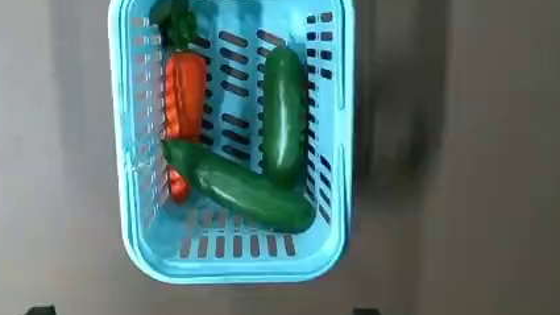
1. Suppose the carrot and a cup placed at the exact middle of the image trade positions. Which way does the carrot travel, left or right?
Right.
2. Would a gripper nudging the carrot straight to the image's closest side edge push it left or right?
Left.
